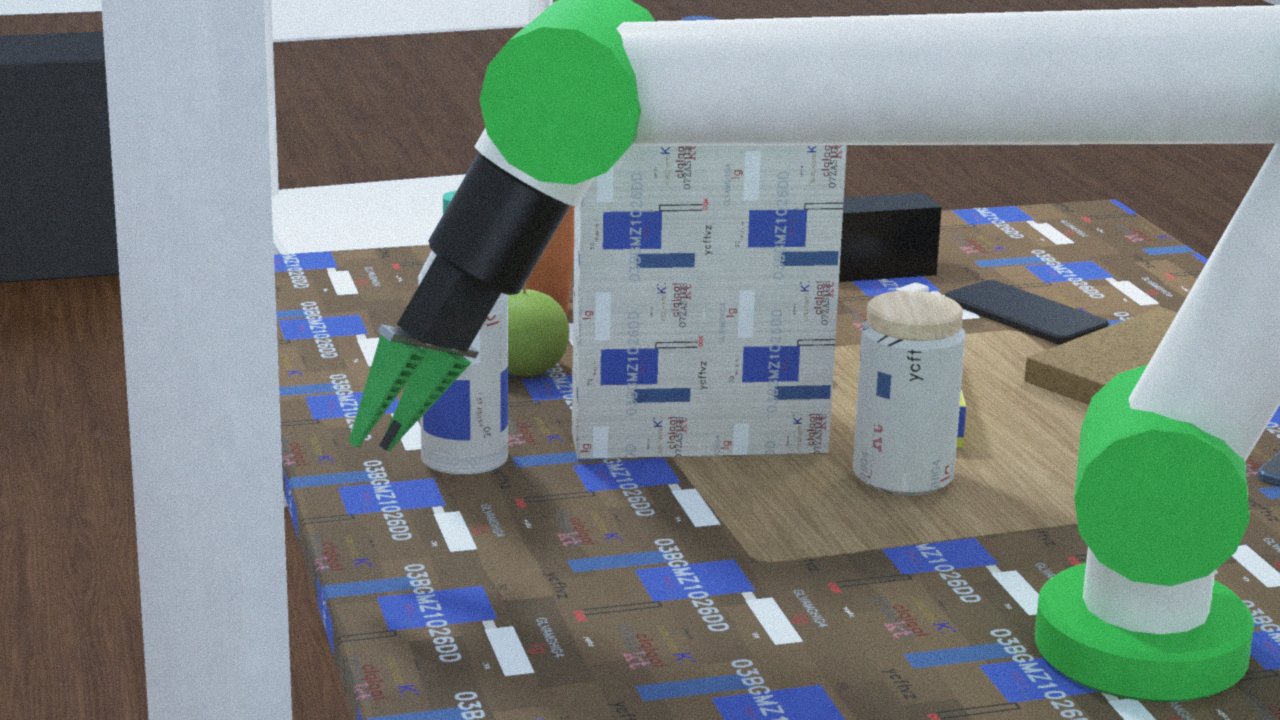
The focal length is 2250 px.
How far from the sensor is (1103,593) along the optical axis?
1.434 meters

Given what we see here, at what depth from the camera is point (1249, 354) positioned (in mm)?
1345

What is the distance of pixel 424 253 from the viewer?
2.183 meters

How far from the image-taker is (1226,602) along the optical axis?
4.807 feet

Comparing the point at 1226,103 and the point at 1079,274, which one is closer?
the point at 1226,103

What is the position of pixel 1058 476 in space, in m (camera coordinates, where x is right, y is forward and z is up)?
(0.321, 1.727, -0.089)

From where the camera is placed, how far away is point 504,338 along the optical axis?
1.691 meters

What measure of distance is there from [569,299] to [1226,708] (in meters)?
0.838

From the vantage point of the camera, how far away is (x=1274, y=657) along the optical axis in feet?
4.824

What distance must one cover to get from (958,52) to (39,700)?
1.706 m

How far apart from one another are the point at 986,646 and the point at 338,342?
71.6cm

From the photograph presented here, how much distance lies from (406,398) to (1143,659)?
52.3cm

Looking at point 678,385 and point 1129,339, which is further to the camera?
point 1129,339

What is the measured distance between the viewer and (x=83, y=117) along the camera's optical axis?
395.8cm

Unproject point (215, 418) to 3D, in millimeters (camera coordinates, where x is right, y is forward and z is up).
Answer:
(-204, 1082, -28)

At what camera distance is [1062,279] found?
2.155 meters

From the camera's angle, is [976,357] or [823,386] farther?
[976,357]
